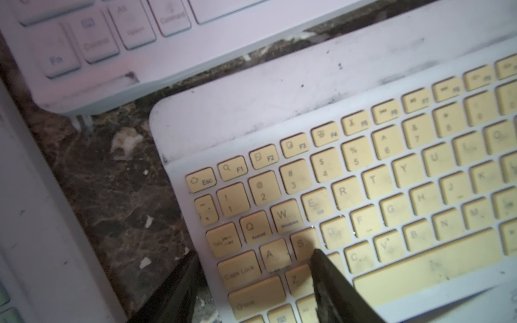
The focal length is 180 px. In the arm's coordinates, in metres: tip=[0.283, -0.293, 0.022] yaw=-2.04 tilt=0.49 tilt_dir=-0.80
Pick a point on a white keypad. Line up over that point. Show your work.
White keypad: pixel (128, 14)
Going straight down, the gripper lands at: (254, 259)
Offset right in the picture ≈ -0.057 m
Offset up in the picture ≈ 0.110 m
Picture right, in the arm's axes = (cos(yaw), sin(yaw)) = (cos(-2.04), sin(-2.04)) = (-0.452, -0.892)
Picture up, in the arm's axes = (-sin(yaw), cos(yaw)) = (0.892, -0.452)
Move = offset right · picture right + offset up · picture up = -0.057 · (-0.452, -0.892) + 0.110 · (0.892, -0.452) = (0.124, 0.001) m
Goal = tip + move = (0.283, -0.293) + (0.124, 0.001) = (0.407, -0.292) m
Length of the move = √(0.124² + 0.001²) = 0.124 m
Lined up to begin with (within 0.02 m)? 0.124 ≥ 0.02, so no
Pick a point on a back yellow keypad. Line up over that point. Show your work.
Back yellow keypad: pixel (385, 183)
Going straight down, the gripper lands at: (254, 259)
Offset right in the picture ≈ 0.065 m
Offset up in the picture ≈ 0.037 m
Picture right, in the arm's axes = (cos(yaw), sin(yaw)) = (cos(-2.04), sin(-2.04)) = (-0.452, -0.892)
Picture up, in the arm's axes = (-sin(yaw), cos(yaw)) = (0.892, -0.452)
Move = offset right · picture right + offset up · picture up = 0.065 · (-0.452, -0.892) + 0.037 · (0.892, -0.452) = (0.004, -0.075) m
Goal = tip + move = (0.283, -0.293) + (0.004, -0.075) = (0.287, -0.368) m
Length of the move = √(0.004² + (-0.075)²) = 0.075 m
Lined up to begin with (within 0.02 m)? 0.075 ≥ 0.02, so no
